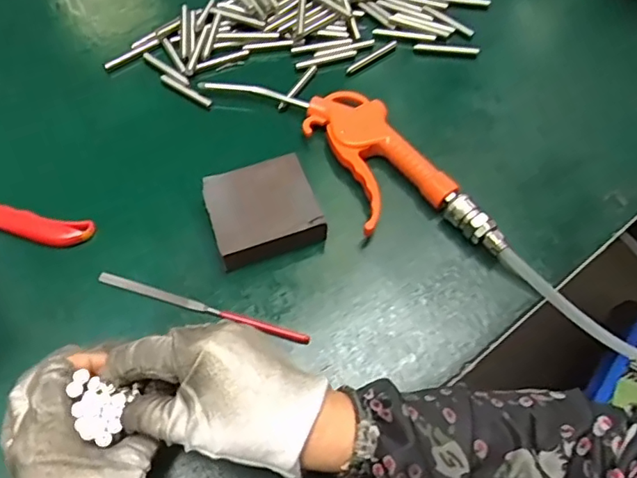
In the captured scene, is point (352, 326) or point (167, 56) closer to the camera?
point (352, 326)

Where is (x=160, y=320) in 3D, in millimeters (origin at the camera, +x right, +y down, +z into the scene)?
(-113, 59, 386)

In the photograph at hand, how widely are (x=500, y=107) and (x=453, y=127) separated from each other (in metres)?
0.058

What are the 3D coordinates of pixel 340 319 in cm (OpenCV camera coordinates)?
(1.5, 5.7, 39.1)

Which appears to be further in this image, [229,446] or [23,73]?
[23,73]

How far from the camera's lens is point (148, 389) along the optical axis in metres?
0.307

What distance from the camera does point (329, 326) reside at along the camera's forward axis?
387 millimetres

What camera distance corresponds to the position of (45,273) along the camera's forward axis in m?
0.407

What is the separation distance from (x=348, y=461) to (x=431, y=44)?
0.396m

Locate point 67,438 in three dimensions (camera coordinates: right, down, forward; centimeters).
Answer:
(-13.2, 10.5, 27.8)

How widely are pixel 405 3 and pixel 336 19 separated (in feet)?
0.251

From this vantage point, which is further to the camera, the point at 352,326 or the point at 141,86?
the point at 141,86

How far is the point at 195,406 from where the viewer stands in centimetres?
27.3

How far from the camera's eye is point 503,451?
0.943 feet

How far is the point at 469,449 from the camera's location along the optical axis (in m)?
0.283

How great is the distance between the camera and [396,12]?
0.552m

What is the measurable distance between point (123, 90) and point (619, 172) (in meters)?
0.590

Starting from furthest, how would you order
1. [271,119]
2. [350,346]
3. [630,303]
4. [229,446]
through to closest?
1. [630,303]
2. [271,119]
3. [350,346]
4. [229,446]

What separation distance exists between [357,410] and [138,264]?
0.709 feet

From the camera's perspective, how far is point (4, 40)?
0.525m

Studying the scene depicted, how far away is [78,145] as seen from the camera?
0.523 metres

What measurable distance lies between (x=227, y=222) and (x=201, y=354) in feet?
0.468

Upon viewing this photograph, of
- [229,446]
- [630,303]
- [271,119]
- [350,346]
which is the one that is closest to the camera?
[229,446]
